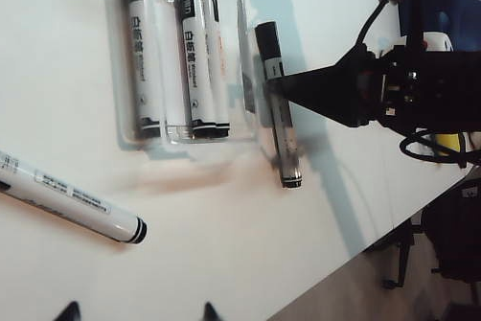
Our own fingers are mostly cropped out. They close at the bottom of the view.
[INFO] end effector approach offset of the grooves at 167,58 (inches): 7.4
